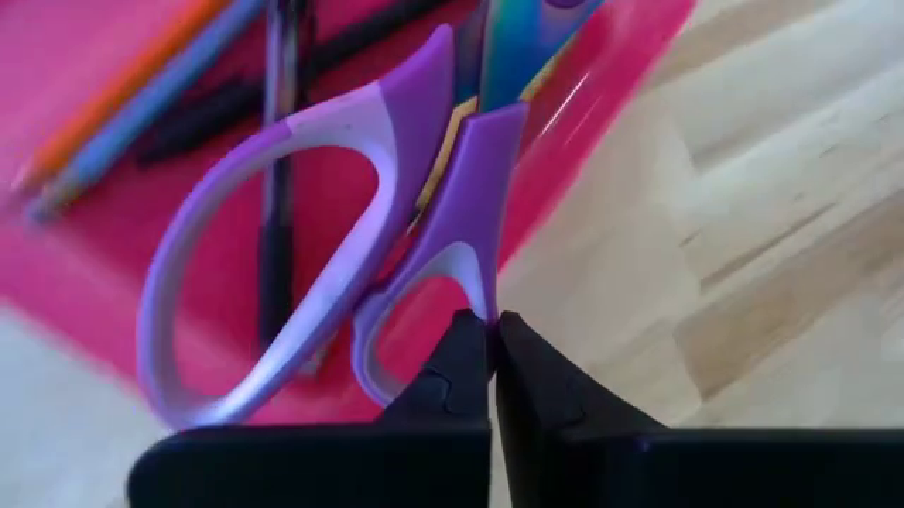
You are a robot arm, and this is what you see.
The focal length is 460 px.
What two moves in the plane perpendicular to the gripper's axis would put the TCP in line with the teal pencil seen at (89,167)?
Left by 115 millimetres / up by 36 millimetres
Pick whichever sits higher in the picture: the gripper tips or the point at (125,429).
The gripper tips
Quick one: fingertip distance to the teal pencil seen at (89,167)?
About 125 millimetres
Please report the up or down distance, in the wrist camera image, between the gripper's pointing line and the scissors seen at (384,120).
Up by 50 millimetres
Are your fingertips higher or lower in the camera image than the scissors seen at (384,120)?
Lower
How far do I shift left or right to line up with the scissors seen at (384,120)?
Left by 23 millimetres
